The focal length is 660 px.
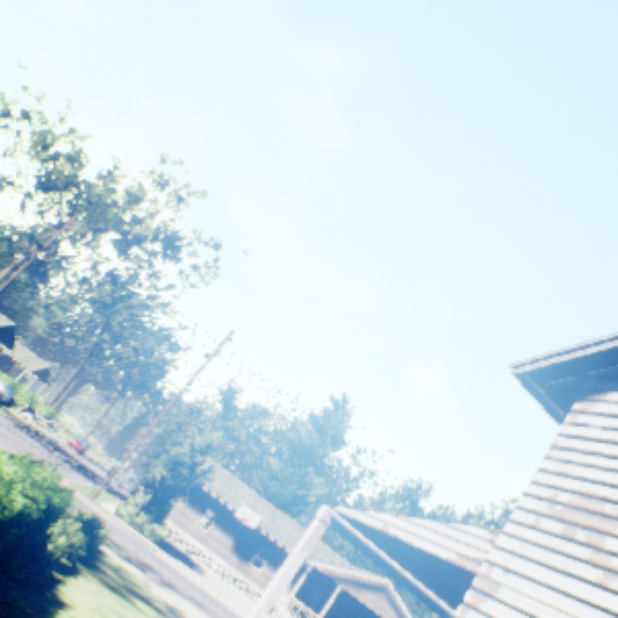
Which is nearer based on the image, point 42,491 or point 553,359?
point 42,491

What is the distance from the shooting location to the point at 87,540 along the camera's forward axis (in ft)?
59.6

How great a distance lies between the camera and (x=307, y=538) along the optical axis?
13579 millimetres

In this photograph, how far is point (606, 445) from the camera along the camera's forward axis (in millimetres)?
9387

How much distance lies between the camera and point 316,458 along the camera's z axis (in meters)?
65.6

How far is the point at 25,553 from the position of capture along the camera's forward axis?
11083 mm

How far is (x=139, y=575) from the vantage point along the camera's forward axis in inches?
870

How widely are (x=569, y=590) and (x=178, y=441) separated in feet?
104

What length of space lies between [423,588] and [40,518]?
868cm

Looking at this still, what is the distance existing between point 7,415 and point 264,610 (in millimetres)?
45136

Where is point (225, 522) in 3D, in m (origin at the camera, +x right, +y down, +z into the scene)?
(-6.10, 16.35, 50.22)

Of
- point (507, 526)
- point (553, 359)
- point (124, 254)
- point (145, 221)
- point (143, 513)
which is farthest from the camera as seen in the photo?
point (124, 254)

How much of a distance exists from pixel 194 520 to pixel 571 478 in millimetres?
44395

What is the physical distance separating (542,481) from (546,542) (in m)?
1.13

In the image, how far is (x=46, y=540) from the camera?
1197cm

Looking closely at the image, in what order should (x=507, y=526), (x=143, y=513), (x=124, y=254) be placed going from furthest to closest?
(x=124, y=254) > (x=143, y=513) > (x=507, y=526)

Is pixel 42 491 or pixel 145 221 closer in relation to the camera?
pixel 42 491

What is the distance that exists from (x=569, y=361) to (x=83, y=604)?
35.8ft

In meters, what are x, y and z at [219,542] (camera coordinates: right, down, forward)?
(-6.50, 17.74, 49.70)

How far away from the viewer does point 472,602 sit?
918 centimetres

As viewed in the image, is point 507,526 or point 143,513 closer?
point 507,526

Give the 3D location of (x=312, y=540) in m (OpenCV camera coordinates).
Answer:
(0.12, 4.87, 13.62)

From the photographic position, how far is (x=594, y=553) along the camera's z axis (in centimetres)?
826
